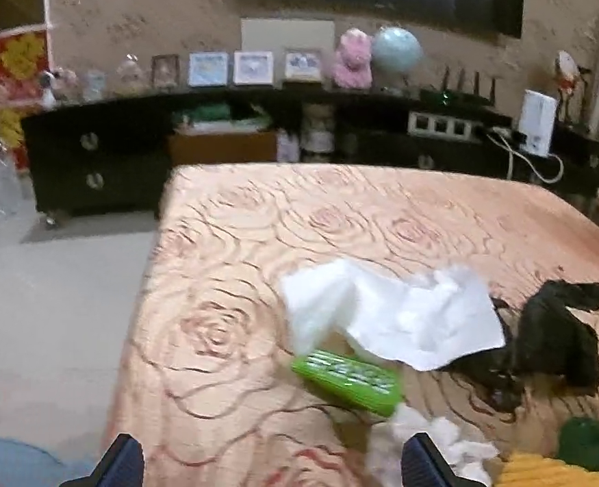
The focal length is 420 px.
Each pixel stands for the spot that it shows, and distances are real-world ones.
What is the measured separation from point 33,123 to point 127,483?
1.447 m

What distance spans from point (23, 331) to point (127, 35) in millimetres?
1253

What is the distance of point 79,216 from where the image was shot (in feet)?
4.761

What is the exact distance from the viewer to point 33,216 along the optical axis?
4.892 ft

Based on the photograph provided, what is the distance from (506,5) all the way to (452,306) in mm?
1916

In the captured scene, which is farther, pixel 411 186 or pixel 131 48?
pixel 131 48

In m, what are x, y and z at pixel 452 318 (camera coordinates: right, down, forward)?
(0.088, 0.039, 0.228)

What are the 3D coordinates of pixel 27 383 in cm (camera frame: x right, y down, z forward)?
(-57.2, 26.8, 72.2)

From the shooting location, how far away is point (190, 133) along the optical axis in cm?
135.5

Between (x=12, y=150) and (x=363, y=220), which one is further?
(x=12, y=150)

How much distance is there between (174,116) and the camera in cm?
133.9

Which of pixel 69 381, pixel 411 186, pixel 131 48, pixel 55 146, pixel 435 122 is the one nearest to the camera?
pixel 411 186

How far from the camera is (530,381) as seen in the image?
0.257m

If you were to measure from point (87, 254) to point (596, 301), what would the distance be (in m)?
1.294

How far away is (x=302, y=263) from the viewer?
38.0 centimetres

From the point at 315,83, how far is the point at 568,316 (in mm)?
1256

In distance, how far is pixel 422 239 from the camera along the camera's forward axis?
1.469 ft

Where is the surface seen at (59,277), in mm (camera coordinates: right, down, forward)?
(-694, 70, 1091)

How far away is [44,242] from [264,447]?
138.2 centimetres

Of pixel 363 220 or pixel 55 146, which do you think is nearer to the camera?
pixel 363 220

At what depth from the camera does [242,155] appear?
142.2 cm

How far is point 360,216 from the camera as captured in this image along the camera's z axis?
488mm

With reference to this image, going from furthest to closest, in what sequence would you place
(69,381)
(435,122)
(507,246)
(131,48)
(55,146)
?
(131,48), (435,122), (55,146), (69,381), (507,246)
